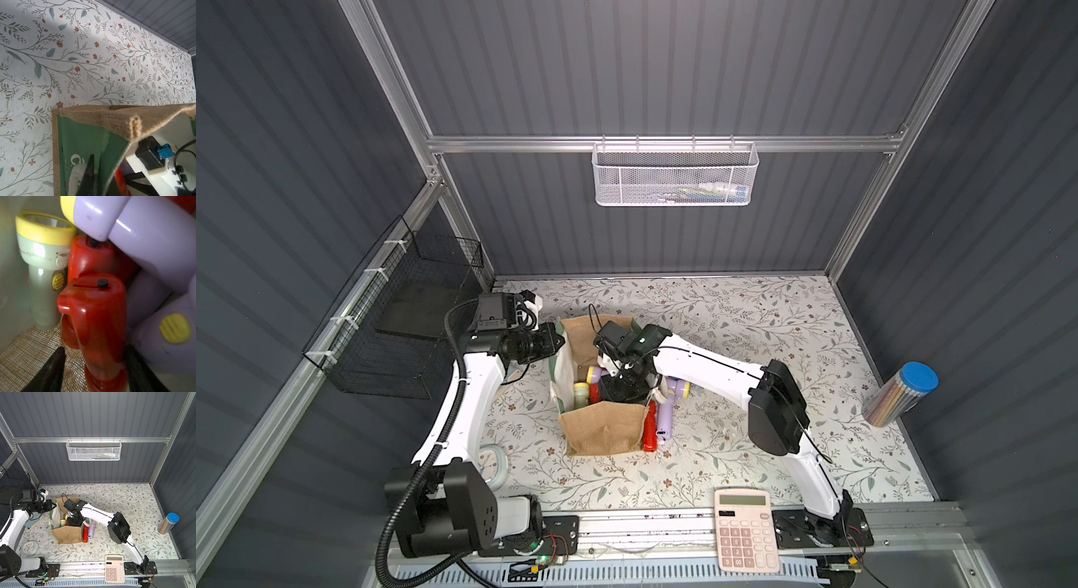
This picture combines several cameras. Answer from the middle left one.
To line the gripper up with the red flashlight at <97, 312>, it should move 0.0 centimetres to the left and 4.9 centimetres up.
